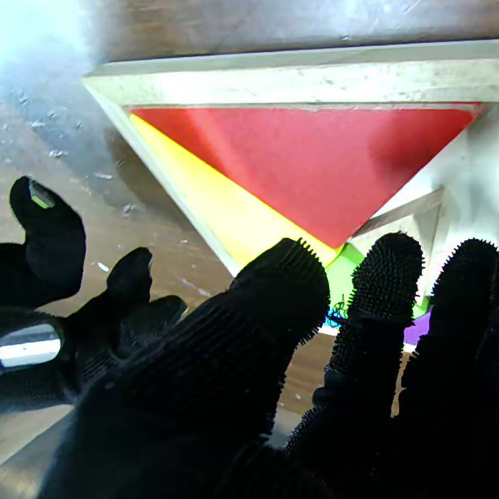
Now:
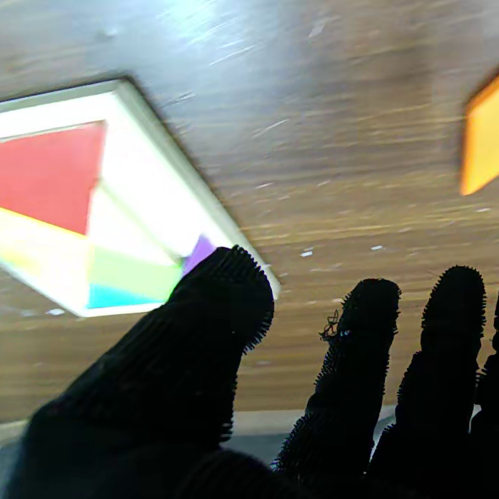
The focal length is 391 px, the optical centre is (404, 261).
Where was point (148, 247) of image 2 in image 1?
hidden
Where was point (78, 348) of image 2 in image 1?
hidden
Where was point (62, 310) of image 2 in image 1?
hidden
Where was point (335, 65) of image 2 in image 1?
out of view
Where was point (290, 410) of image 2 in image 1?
hidden
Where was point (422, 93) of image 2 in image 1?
out of view
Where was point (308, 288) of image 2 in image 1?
out of view
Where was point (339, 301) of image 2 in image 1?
out of view
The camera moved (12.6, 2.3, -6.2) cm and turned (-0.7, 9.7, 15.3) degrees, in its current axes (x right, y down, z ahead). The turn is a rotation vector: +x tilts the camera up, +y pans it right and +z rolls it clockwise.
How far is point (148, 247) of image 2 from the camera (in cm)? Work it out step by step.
In image 1: hidden, so can't triangulate
Depth by eye: about 23.6 cm
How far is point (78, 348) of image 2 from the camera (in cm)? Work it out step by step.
In image 1: hidden, so can't triangulate
Depth by eye: about 38.1 cm
